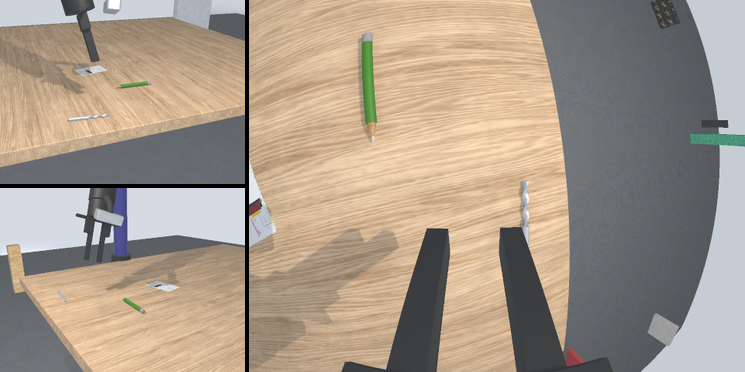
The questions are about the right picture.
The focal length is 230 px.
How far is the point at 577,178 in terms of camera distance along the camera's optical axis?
114.0 cm

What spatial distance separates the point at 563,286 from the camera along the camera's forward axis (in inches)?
10.69

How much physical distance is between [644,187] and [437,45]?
5.598 feet

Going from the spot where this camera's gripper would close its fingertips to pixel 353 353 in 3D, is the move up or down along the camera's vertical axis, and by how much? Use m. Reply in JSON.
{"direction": "down", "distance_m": 0.176}

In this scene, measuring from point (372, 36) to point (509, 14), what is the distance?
144 mm

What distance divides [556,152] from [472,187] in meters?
0.10

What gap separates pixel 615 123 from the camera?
1.22m

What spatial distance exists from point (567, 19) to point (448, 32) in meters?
1.26

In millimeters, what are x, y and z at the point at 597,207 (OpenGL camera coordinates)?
(598, -124, -1236)

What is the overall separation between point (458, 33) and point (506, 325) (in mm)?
332

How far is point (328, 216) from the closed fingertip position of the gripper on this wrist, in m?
0.14

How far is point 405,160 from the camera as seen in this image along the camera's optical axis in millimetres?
179

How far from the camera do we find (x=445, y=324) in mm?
214

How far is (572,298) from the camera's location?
4.208 ft

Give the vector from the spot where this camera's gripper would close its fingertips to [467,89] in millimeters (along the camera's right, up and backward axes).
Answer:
(-14, 114, -84)

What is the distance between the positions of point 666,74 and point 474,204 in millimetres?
2288

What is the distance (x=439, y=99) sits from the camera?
0.18m

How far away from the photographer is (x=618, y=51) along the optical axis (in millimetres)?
1194

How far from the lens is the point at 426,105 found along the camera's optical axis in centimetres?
17.9

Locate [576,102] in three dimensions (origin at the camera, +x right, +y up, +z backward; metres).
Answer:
(0.425, 0.438, -1.084)

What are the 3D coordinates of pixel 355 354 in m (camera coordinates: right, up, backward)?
(-0.162, -0.203, -0.176)
